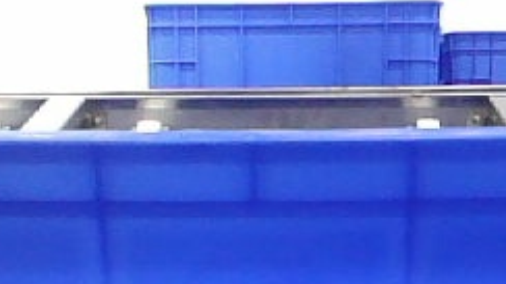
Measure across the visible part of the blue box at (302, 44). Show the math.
Real span ≈ 42.0 cm
Opposite edges: (150, 46), (438, 43)
Span in pixels = √((438 - 150)² + (46 - 43)²) = 288 px
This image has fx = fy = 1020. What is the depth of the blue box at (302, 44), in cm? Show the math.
Distance = focal length × real span / span in pixels = 1020 × 42.0 / 288 = 148.8 cm
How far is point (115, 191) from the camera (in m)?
0.456
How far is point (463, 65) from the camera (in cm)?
183.0
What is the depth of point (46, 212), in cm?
46.2
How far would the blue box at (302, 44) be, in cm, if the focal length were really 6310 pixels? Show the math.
Distance = focal length × real span / span in pixels = 6310 × 42.0 / 288 = 920.2 cm
